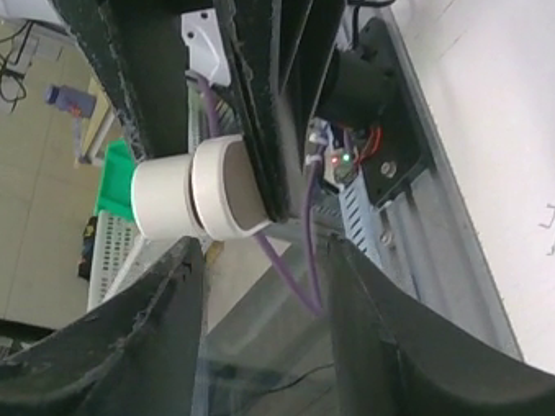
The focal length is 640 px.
quick check: the point at (280, 48) or the point at (167, 40) closer to cam?
point at (280, 48)

Is the point at (33, 287) less than 600 cm away from where the picture was taken?
yes

How far is the point at (79, 205) from me, looking through this camera (centimetres)? Roughly is fine. Digits only.
276

How far does the point at (298, 12) lie from the point of view of this shot (centimetres)? Roughly is fine. Digits only.
17

Which object, the point at (403, 33) or the point at (31, 31), has more distance to the camera?
point at (31, 31)

